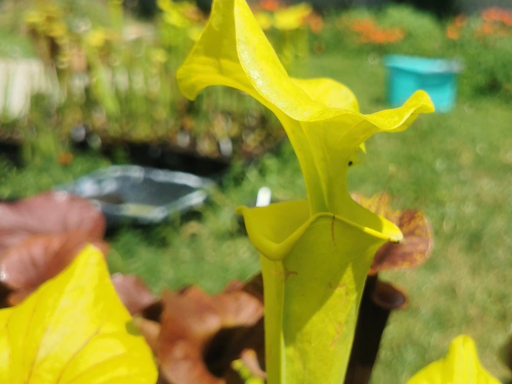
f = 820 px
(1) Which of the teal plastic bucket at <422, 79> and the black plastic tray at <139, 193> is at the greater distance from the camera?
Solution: The teal plastic bucket is deeper.
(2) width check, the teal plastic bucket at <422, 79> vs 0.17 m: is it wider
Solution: yes
